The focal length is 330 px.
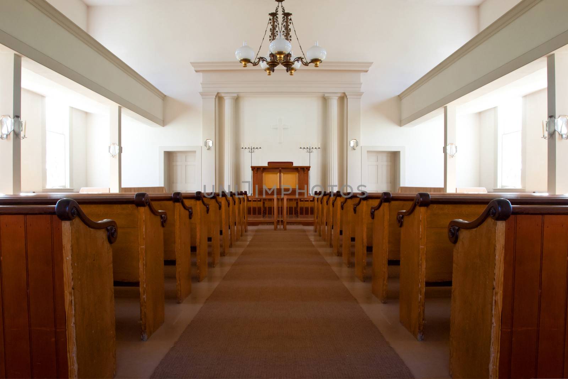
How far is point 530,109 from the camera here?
8867 mm

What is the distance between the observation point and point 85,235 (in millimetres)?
1293

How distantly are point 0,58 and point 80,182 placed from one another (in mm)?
6448

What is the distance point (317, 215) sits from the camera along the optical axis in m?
6.64

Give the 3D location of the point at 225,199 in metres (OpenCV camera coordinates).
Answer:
(-0.80, 0.14, 4.50)

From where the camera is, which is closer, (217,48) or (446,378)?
(446,378)

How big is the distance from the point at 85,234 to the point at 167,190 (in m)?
9.13

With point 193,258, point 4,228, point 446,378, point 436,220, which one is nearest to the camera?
point 4,228

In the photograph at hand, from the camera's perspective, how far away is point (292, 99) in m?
10.0

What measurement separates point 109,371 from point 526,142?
10716 millimetres

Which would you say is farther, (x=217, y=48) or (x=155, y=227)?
(x=217, y=48)

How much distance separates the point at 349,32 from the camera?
9.61 metres

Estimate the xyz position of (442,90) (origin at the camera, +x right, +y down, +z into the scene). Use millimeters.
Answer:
(3496, -2172, 7219)

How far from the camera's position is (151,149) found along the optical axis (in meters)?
9.79

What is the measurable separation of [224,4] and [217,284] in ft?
29.9

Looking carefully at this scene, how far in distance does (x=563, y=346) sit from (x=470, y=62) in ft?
20.6

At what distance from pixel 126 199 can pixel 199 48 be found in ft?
29.3

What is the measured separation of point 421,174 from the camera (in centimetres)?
977

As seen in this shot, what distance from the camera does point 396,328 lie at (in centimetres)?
203

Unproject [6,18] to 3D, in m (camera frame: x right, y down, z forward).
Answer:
(-3.52, -2.17, 4.16)

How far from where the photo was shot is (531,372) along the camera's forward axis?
1.25 metres

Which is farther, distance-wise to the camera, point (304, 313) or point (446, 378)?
point (304, 313)

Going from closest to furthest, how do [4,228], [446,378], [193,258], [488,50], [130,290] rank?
[4,228], [446,378], [130,290], [193,258], [488,50]
